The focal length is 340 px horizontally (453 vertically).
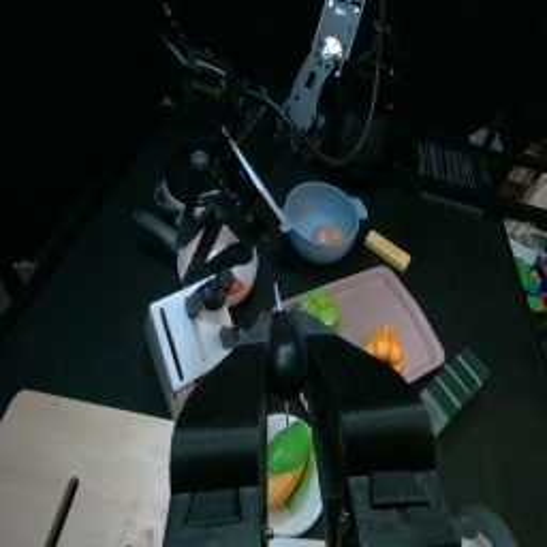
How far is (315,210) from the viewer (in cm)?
58.0
